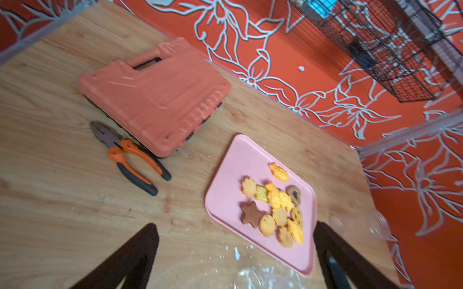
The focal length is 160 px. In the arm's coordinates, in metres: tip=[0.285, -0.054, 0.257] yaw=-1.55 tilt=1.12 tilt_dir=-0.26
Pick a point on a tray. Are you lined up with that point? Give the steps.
Tray: pixel (246, 160)
Going straight down, the gripper lands at: (163, 244)
Error right in the image ≈ 0.172 m
Error up in the image ≈ 0.182 m
Image right, in the arm's axes = (cos(yaw), sin(yaw)) = (cos(-1.55), sin(-1.55)) = (0.021, -1.000)
Image up, in the arm's axes = (-sin(yaw), cos(yaw)) = (1.000, 0.021)
Move = error right × image right + error up × image up = 0.172 × (0.021, -1.000) + 0.182 × (1.000, 0.021) = (0.186, -0.168) m
Goal = tip + move = (0.285, -0.054) + (0.186, -0.168) = (0.471, -0.222) m
Distance to move = √(0.186² + (-0.168)²) = 0.251 m
Lined up (within 0.02 m)? 0.251 ≥ 0.02, so no
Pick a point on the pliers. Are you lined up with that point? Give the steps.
Pliers: pixel (106, 136)
Going straight down, the gripper lands at: (163, 244)
Error right in the image ≈ -0.132 m
Error up in the image ≈ 0.150 m
Image right, in the arm's axes = (cos(yaw), sin(yaw)) = (cos(-1.55), sin(-1.55)) = (0.021, -1.000)
Image up, in the arm's axes = (-sin(yaw), cos(yaw)) = (1.000, 0.021)
Move = error right × image right + error up × image up = -0.132 × (0.021, -1.000) + 0.150 × (1.000, 0.021) = (0.147, 0.135) m
Goal = tip + move = (0.285, -0.054) + (0.147, 0.135) = (0.432, 0.081) m
Distance to move = √(0.147² + 0.135²) = 0.200 m
Lined up (within 0.02 m)? 0.200 ≥ 0.02, so no
